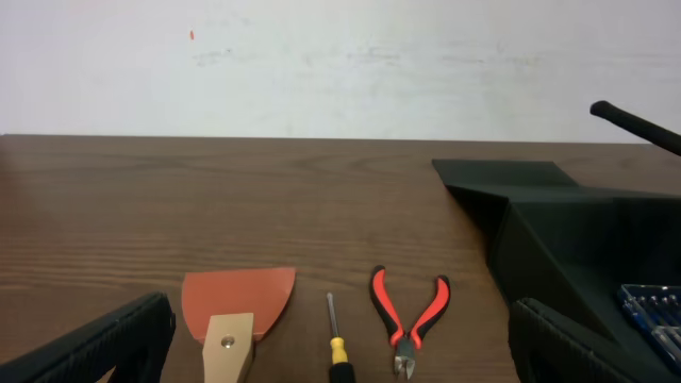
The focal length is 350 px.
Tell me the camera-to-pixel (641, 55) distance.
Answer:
About 60.3 centimetres.
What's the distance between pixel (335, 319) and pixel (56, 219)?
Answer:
About 35.8 centimetres.
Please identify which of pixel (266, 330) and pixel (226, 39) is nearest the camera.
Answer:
Pixel (266, 330).
